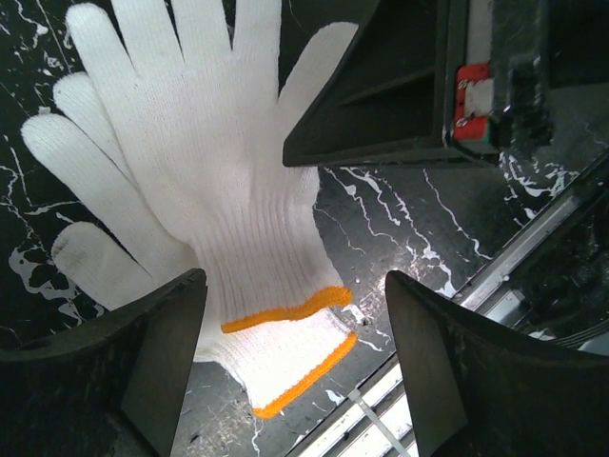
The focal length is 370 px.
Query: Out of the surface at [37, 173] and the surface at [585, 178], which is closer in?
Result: surface at [37, 173]
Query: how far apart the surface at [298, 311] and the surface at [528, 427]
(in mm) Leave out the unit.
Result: 163
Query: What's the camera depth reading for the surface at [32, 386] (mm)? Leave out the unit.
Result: 54
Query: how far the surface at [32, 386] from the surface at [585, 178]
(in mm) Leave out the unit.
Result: 344
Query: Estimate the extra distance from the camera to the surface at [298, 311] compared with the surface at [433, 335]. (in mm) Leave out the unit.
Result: 120
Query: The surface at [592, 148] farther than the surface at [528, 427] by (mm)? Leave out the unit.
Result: 218
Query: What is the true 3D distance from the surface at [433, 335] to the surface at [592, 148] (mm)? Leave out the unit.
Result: 276
